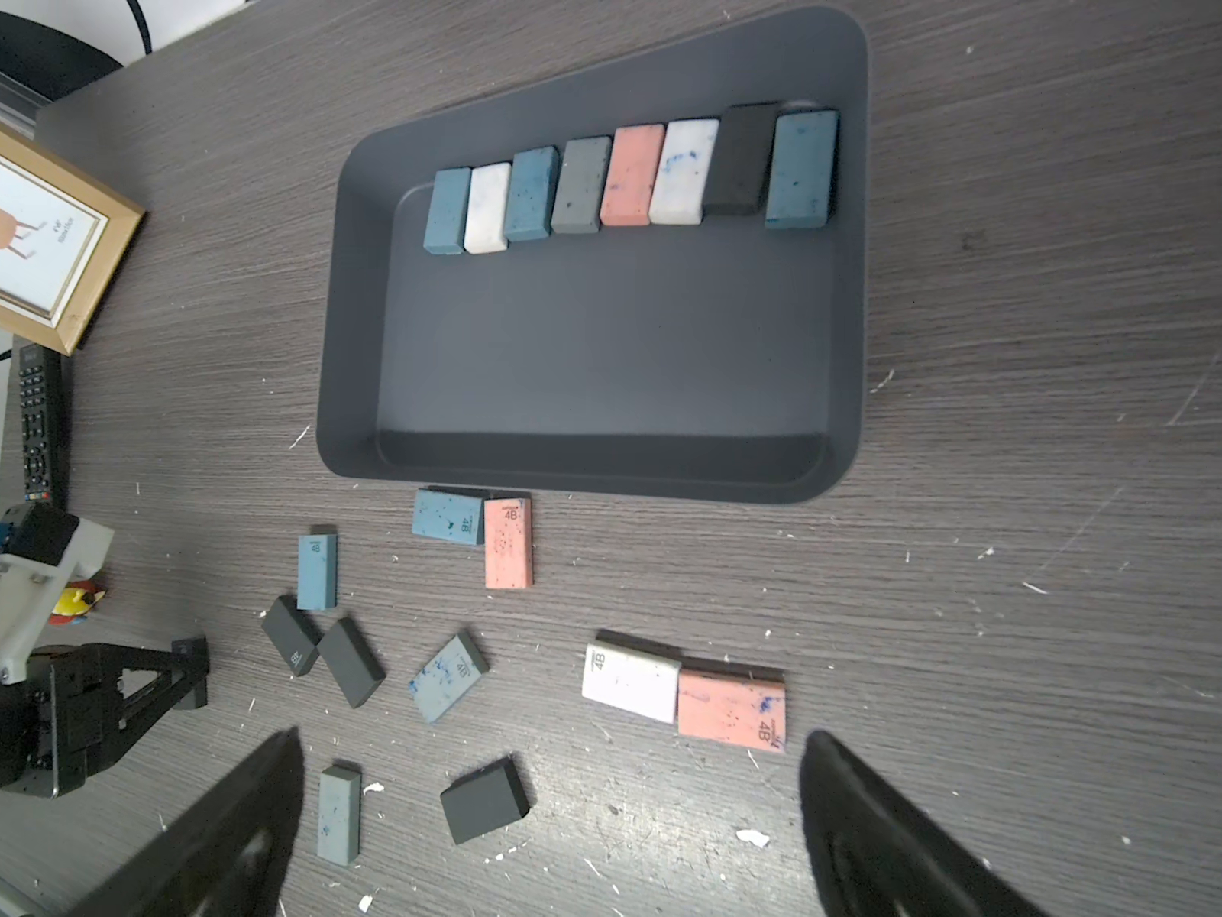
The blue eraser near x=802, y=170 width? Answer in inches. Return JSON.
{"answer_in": 1.0}
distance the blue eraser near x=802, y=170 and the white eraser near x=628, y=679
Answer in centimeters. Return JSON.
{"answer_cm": 22.9}
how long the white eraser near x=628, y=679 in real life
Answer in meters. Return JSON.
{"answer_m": 0.045}
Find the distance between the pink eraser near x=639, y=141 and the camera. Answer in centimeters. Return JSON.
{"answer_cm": 25.8}
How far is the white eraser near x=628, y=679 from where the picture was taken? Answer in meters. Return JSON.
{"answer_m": 0.244}
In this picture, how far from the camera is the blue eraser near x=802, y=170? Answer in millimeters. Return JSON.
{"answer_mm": 225}
